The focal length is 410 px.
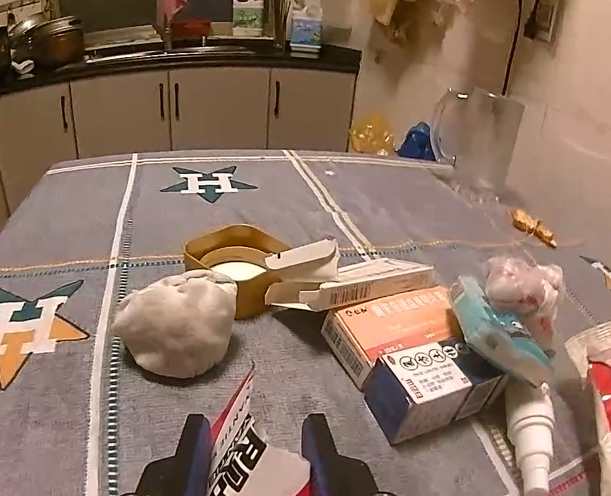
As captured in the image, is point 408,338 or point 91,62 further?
point 91,62

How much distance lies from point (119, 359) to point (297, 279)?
4.55 inches

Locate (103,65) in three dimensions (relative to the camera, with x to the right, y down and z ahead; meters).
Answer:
(-0.699, -0.704, 1.262)

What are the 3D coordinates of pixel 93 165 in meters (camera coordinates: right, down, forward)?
(-0.271, -0.118, 0.477)

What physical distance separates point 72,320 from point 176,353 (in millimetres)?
94

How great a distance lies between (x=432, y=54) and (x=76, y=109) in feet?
3.94

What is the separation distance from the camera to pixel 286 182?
1.553 feet

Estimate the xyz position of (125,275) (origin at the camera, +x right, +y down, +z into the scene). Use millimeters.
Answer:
(-133, 18, 282)

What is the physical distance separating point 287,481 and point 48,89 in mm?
1586

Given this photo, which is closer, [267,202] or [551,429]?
[551,429]

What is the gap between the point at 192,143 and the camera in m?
1.48

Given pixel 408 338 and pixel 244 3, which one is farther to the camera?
pixel 244 3

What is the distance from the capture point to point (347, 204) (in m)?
0.44

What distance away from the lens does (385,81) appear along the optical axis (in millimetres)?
1290

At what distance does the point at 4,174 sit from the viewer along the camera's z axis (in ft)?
4.22

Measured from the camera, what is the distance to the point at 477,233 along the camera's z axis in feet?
1.43

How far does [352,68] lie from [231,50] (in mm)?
478

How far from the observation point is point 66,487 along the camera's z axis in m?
0.14

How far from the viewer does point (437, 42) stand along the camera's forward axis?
0.98m

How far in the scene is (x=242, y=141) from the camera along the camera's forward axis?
1527mm

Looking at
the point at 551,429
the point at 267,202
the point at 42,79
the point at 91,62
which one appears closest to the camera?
the point at 551,429

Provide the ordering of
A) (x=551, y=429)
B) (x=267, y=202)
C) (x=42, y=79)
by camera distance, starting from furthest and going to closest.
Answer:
(x=42, y=79) > (x=267, y=202) > (x=551, y=429)

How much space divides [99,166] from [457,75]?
2.786ft
